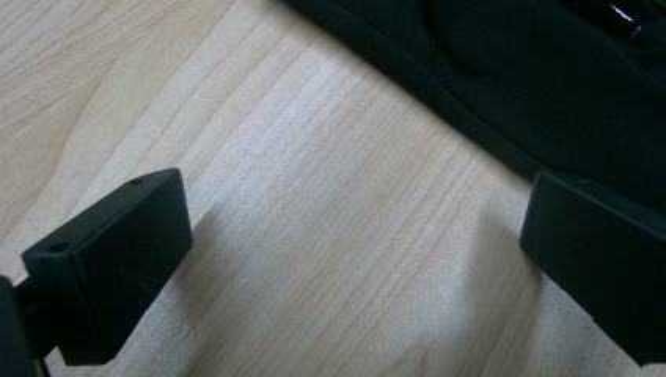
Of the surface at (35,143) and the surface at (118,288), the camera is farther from the surface at (35,143).
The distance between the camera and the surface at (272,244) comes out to 97 mm.
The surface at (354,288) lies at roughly 92 mm from the camera.
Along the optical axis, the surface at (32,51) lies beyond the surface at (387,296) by 30 mm.
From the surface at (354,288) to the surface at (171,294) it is 49 mm.
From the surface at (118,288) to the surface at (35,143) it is 79 mm.
